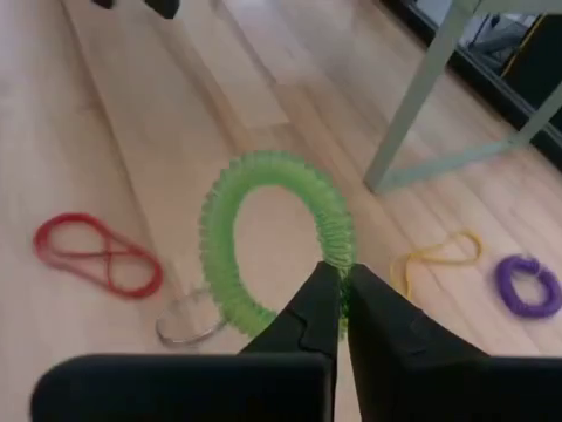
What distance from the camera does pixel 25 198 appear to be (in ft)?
0.756

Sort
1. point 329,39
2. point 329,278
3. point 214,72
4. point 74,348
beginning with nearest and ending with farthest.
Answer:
point 329,278
point 74,348
point 214,72
point 329,39

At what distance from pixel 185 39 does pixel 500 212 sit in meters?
0.324

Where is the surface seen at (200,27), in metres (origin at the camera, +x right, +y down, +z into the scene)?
(-0.078, -0.180, 0.379)

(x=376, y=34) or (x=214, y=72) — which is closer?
(x=214, y=72)

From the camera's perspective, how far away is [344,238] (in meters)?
0.105

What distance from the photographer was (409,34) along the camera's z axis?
47.9cm

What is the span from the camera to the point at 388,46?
447mm

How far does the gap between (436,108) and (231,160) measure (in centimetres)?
23.6

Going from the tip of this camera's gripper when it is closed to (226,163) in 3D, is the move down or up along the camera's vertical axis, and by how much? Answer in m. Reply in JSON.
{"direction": "up", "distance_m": 0.054}

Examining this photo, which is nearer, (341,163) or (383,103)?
(341,163)

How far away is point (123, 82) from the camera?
307mm

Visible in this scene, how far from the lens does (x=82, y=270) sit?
211 mm

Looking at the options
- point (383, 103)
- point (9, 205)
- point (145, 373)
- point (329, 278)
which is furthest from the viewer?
point (383, 103)

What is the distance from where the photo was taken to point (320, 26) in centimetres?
43.8

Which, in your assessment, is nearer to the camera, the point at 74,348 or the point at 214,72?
the point at 74,348

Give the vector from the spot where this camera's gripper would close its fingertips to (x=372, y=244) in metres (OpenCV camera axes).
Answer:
(0.046, 0.004, 0.154)

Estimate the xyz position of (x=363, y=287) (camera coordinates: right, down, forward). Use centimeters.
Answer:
(1.9, 1.8, 8.5)

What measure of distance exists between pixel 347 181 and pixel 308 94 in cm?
10.6

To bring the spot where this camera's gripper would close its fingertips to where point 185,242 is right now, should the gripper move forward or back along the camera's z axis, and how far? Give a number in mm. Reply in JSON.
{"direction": "forward", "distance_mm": 126}

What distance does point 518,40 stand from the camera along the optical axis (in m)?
2.599

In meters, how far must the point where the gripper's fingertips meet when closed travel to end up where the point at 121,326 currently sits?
0.140

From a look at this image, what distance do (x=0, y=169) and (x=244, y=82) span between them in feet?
0.629

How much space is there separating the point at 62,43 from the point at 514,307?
1.313 ft

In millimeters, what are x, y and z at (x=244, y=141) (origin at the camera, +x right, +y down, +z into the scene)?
(-28, -54, 297)

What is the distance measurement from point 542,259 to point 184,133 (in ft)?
0.976

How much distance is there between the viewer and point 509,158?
0.360 meters
